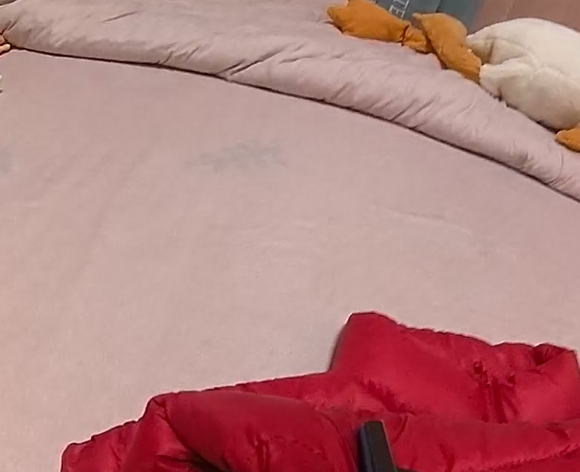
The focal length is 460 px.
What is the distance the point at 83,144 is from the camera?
41.9cm

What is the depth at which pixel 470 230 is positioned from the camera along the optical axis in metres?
0.470

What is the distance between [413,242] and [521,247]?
0.162m

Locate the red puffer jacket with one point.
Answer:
(513, 468)

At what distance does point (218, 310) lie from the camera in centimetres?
29.4

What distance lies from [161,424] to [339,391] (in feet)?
0.445

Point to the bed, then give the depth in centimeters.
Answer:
(179, 281), 30.7 centimeters

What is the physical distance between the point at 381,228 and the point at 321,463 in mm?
348

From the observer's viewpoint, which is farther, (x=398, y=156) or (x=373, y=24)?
(x=373, y=24)

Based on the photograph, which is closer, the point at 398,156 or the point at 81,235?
the point at 81,235

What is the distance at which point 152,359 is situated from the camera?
9.91 inches

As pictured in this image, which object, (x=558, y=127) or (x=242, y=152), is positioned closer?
(x=242, y=152)

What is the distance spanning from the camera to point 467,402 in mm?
241

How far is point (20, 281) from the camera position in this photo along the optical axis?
0.272 m

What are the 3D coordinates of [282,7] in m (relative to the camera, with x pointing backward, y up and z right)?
(-0.866, 0.481, -0.022)

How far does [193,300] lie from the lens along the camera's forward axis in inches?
11.68

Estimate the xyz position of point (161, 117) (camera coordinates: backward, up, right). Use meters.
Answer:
(-0.497, 0.139, -0.146)

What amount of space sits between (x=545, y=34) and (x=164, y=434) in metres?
0.908

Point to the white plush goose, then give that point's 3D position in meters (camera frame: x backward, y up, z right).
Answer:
(578,82), at (-0.672, 0.304, 0.504)

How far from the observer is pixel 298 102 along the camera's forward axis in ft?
2.024
